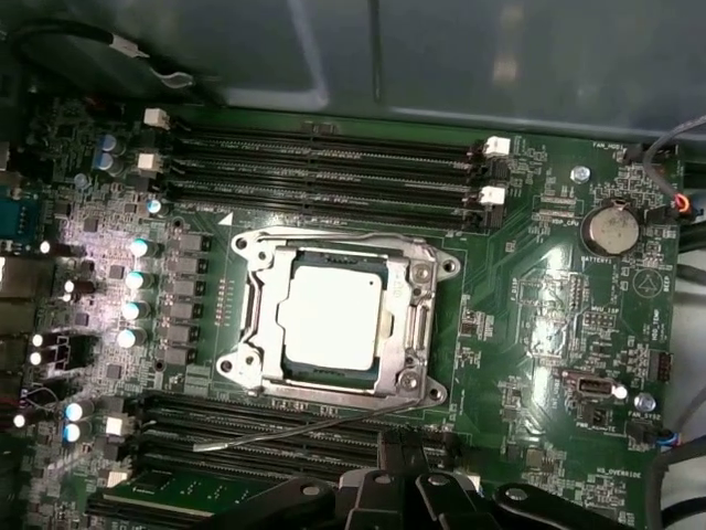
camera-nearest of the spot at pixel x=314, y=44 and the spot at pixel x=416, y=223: spot at pixel x=314, y=44
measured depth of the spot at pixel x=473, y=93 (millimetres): 167
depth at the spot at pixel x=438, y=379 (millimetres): 190
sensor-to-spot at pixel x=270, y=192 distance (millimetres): 199
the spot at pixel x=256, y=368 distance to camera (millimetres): 191
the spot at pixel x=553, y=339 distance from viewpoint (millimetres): 187
